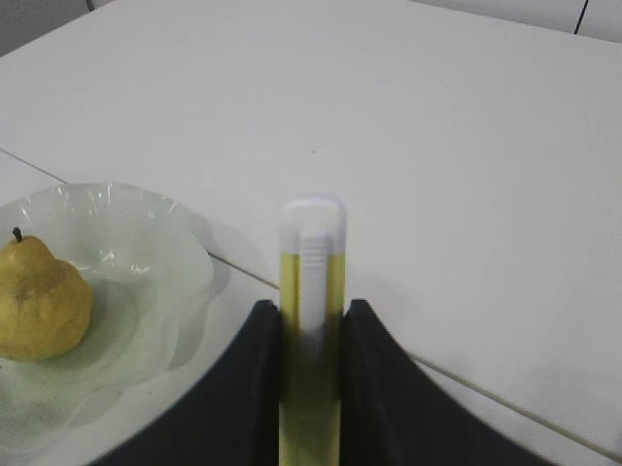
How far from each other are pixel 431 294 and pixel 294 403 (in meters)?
0.292

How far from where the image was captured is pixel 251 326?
0.101 metres

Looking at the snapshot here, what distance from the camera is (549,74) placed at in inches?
23.80

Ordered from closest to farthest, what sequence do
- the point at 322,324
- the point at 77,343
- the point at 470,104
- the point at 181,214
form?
the point at 322,324 → the point at 77,343 → the point at 181,214 → the point at 470,104

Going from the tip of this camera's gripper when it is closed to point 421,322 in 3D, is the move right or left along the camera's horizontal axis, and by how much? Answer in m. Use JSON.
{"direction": "right", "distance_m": 0.084}

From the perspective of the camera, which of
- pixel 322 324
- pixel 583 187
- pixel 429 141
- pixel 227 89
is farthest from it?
pixel 227 89

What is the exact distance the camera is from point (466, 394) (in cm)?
32.7

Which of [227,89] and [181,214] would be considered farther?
[227,89]

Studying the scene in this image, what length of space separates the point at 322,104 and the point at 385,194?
0.172 m

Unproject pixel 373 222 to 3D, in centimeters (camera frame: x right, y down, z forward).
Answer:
(5.7, 0.7, 44.2)

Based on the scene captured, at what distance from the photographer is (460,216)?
443mm

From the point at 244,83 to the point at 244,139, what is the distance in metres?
0.120

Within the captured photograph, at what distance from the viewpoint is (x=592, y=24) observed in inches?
26.65

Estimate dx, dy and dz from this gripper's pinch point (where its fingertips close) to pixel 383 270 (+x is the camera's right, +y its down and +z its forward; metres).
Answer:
(0.061, 0.021, 0.282)

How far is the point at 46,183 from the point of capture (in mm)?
501

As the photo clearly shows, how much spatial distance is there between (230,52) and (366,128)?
259 mm

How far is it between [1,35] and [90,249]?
0.963 metres

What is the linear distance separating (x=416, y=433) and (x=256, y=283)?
0.341m

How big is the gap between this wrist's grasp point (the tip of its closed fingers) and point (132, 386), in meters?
0.271

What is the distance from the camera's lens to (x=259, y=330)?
99mm

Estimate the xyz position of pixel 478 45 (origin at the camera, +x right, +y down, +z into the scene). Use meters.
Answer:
(0.229, -0.235, 0.664)

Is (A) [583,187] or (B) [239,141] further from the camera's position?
(B) [239,141]

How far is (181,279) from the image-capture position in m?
0.375

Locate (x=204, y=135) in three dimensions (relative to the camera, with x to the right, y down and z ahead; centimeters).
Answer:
(-12.4, -9.1, 54.8)

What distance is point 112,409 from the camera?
0.330 meters

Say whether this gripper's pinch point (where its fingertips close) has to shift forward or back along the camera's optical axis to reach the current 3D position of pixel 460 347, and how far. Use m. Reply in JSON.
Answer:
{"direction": "forward", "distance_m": 0.230}

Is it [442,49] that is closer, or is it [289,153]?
[289,153]
